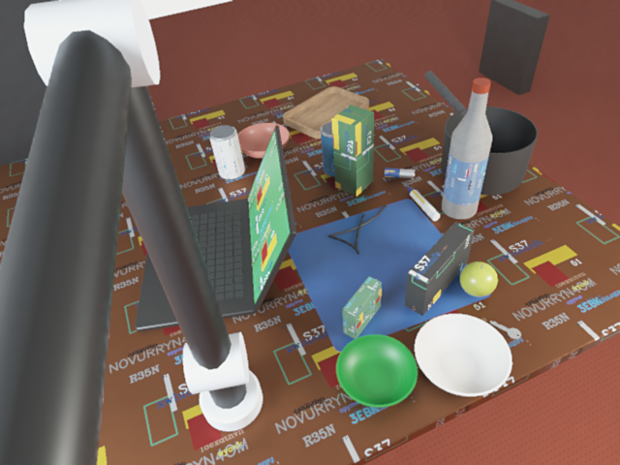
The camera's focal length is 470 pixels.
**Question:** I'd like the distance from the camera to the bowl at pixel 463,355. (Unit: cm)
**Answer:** roughly 79.2 centimetres

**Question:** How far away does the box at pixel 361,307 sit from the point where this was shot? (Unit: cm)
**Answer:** roughly 79.8 centimetres

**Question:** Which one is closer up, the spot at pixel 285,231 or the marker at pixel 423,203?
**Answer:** the spot at pixel 285,231

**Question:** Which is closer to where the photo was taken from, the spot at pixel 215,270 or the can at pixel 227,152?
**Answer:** the spot at pixel 215,270

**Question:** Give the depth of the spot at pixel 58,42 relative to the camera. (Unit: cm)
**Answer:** roughly 35.3 centimetres

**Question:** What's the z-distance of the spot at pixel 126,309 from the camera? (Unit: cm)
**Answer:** roughly 92.6 centimetres

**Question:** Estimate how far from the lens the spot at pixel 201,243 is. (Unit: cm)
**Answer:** roughly 102.5 centimetres

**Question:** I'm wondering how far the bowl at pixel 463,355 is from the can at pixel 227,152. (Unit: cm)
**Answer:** roughly 70.2 centimetres

